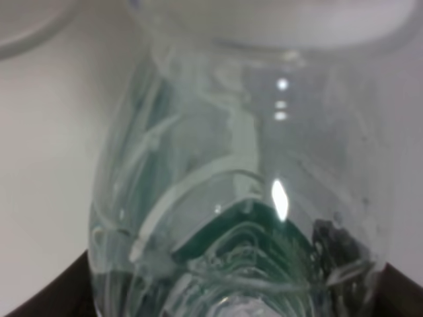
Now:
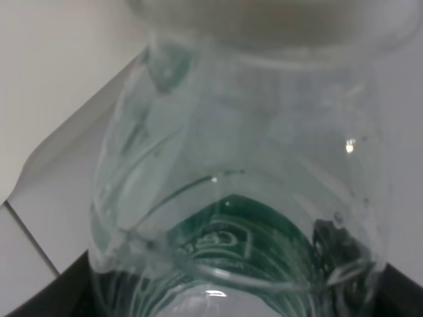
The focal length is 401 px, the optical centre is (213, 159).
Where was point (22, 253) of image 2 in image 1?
out of view
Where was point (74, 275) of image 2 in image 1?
on the gripper
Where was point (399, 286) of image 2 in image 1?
on the gripper
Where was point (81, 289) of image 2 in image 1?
on the gripper
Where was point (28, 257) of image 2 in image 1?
out of view
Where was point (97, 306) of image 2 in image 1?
on the gripper
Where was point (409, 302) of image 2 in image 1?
on the gripper
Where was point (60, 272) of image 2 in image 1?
on the gripper
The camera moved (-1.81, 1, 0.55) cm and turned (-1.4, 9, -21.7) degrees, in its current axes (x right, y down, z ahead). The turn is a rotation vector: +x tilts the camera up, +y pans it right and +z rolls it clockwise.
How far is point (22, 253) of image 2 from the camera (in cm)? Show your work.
Match in image 1: out of view, so can't triangulate
Estimated depth ≈ 31.5 cm
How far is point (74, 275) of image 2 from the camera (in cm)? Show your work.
Match in image 1: it moves with the camera, so can't triangulate
Estimated depth ≈ 9.6 cm
